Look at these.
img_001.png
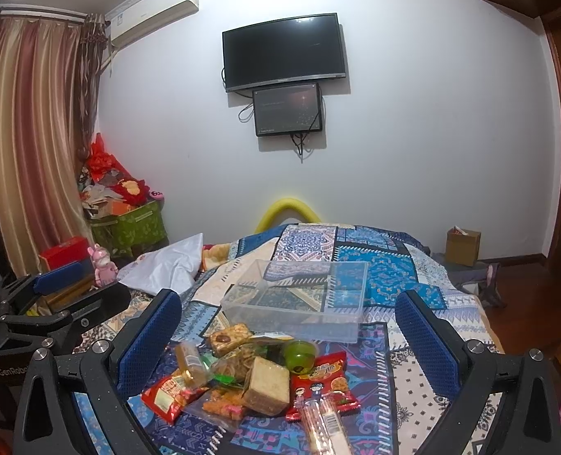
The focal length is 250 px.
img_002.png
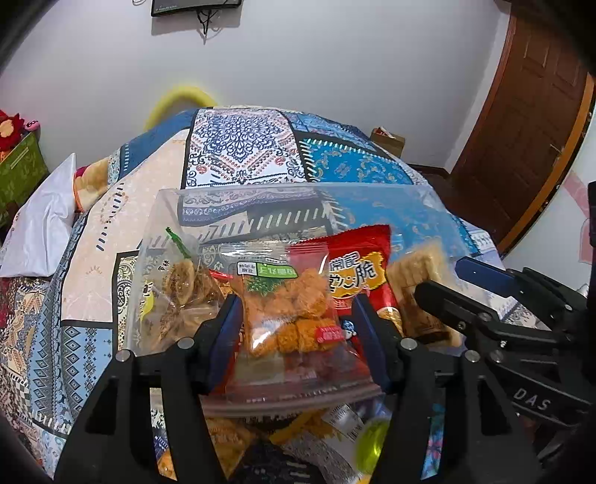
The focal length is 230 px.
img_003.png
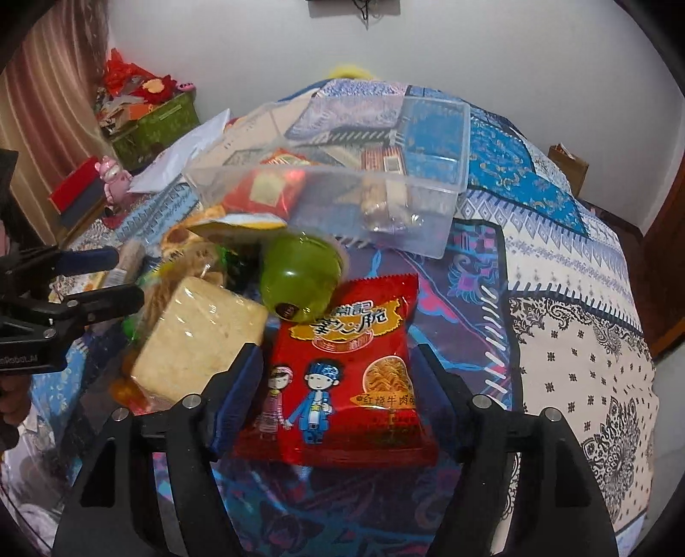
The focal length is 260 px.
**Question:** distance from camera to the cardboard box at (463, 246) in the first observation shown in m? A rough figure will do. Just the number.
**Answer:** 1.1

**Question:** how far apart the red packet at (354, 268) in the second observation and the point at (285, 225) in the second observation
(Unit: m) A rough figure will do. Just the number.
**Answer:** 0.1

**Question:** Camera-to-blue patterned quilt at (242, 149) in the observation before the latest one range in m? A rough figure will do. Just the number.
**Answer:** 0.3

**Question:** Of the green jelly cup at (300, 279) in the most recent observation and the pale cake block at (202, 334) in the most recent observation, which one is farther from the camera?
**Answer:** green jelly cup

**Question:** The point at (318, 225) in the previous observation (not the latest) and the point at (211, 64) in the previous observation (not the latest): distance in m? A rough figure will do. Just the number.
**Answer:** 1.0

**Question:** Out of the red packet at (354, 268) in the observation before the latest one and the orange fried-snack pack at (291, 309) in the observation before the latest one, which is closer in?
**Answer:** orange fried-snack pack

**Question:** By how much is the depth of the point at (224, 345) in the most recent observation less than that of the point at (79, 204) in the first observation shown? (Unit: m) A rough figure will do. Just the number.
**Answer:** 1.3

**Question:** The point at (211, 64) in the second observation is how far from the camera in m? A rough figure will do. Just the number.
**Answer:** 0.8

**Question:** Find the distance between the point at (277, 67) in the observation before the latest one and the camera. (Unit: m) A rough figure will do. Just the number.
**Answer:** 0.9

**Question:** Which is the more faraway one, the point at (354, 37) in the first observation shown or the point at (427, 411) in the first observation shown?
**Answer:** point at (354, 37) in the first observation shown

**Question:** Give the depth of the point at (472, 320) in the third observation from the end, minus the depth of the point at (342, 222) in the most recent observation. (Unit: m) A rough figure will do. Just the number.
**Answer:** 0.2

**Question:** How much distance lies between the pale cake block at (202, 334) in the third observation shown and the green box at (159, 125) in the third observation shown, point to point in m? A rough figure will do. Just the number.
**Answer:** 1.6

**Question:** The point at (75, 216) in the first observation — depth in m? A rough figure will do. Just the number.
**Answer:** 1.4

